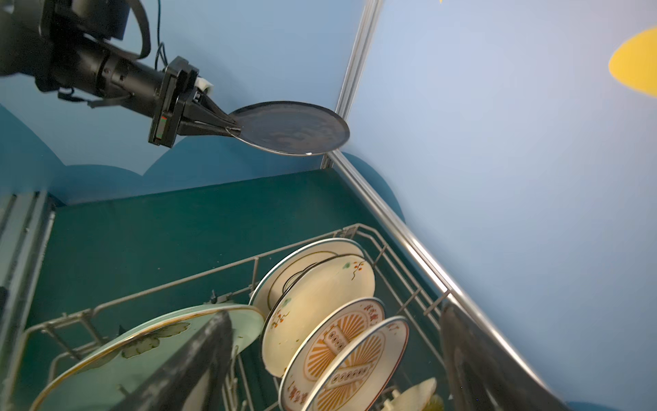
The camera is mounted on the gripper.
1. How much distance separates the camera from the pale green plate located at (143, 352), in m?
0.238 meters.
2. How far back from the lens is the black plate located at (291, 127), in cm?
38.1 centimeters.
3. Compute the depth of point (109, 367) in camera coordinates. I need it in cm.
22.1 centimeters.
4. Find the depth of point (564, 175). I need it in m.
0.367 meters.
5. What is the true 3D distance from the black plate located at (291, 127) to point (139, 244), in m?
0.396 meters.
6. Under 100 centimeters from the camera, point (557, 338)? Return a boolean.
True
